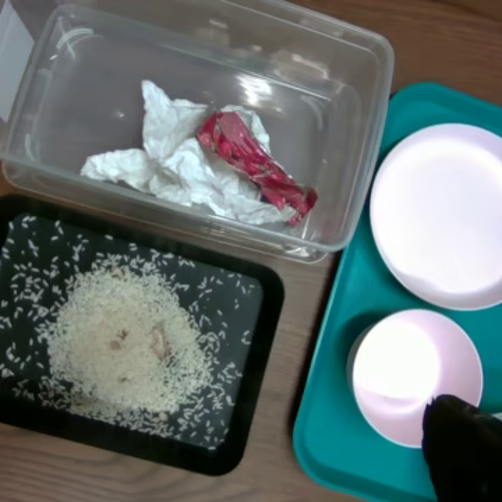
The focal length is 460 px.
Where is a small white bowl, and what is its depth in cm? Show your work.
Position in the image: (414, 363)
Endpoints: (361, 410), (466, 336)
Apparent size = √((466 − 361)² + (410 − 336)²) = 128 px
Real size ≈ 12.6 cm
Depth = focal length × real size ÷ apparent size = 460 × 12.6 ÷ 128 = 45.3 cm
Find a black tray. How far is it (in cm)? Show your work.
Position in the image: (34, 243)
Endpoints: (79, 440), (140, 232)
Apparent size = √((140 − 79)² + (440 − 232)²) = 217 px
Real size ≈ 19.9 cm
Depth = focal length × real size ÷ apparent size = 460 × 19.9 ÷ 217 = 42.2 cm
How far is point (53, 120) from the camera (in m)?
0.434
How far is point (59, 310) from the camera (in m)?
0.418
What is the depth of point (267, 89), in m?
0.457
